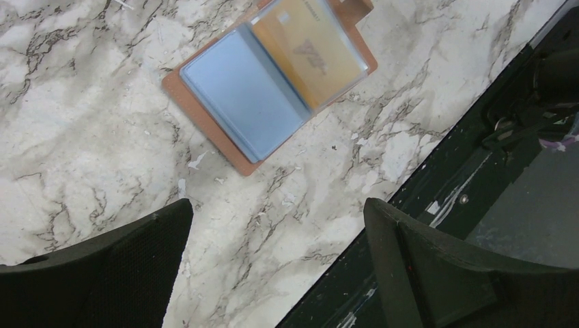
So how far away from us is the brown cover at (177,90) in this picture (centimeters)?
23.1 cm
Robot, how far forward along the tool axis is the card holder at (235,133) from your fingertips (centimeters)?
9.8 cm
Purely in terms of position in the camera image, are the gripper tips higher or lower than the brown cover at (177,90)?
lower
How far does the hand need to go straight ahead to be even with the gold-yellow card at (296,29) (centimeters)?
16.0 cm
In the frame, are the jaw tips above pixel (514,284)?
yes
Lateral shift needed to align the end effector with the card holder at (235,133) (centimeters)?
left 3.9 cm
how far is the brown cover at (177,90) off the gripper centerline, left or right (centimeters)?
left 8.1 cm
